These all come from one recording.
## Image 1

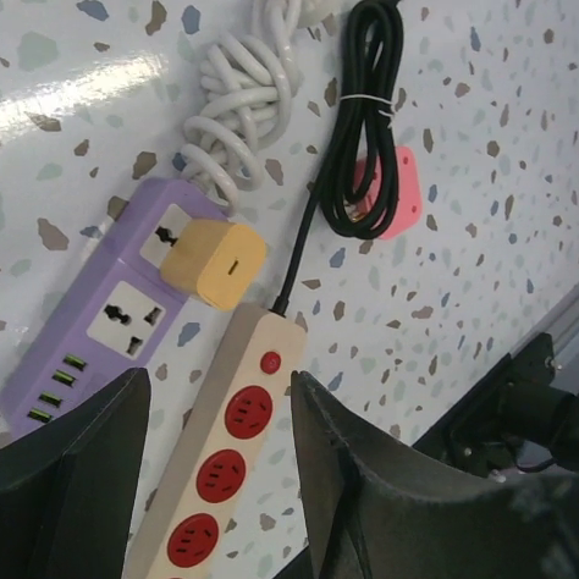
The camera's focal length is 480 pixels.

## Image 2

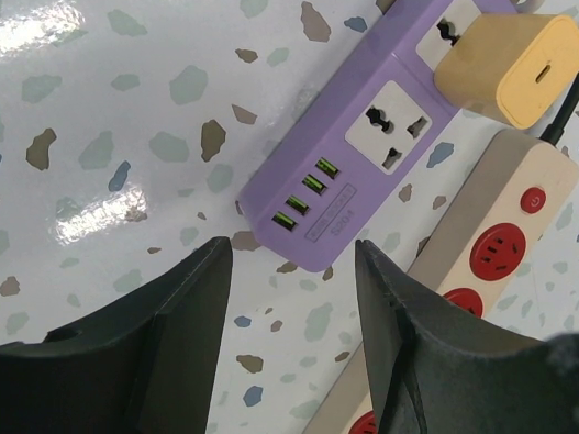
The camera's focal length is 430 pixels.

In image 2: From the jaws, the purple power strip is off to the right as seen in the photo.
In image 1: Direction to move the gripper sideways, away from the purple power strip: right.
